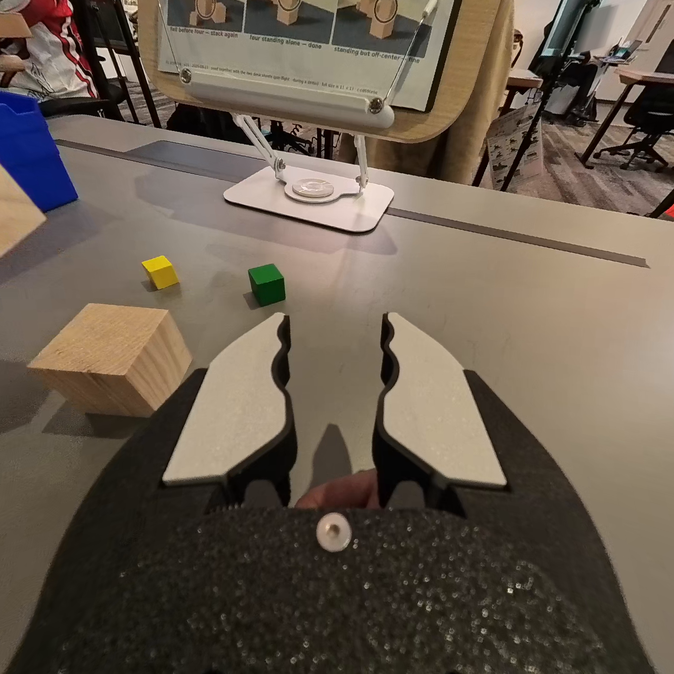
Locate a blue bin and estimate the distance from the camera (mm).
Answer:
(29, 153), 310 mm

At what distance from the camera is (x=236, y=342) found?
0.103 m

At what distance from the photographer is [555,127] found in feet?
14.159

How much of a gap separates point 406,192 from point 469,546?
19.91 inches

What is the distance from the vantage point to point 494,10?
22.9cm

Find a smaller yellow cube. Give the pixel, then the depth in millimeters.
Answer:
(160, 271), 257 millimeters

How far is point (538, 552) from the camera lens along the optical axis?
5.0cm

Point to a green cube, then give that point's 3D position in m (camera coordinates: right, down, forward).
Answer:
(266, 284), at (-0.062, -0.046, 0.246)

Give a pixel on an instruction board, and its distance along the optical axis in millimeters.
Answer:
(291, 54), 265 millimeters

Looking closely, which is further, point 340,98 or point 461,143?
point 461,143

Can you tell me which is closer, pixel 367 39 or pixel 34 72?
pixel 367 39

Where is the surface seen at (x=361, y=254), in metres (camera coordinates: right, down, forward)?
(0.028, -0.096, 0.330)

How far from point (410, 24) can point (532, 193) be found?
2.918 m

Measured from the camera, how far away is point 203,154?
1.703 ft

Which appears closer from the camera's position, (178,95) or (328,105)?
(328,105)

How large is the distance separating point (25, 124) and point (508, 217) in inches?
23.67

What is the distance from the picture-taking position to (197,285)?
10.78 inches

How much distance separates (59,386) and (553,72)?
1887mm

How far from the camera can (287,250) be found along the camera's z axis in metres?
0.327

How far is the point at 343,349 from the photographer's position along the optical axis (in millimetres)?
232

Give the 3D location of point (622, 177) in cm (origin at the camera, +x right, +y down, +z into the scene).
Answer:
(296.2, -165.7, 293.7)
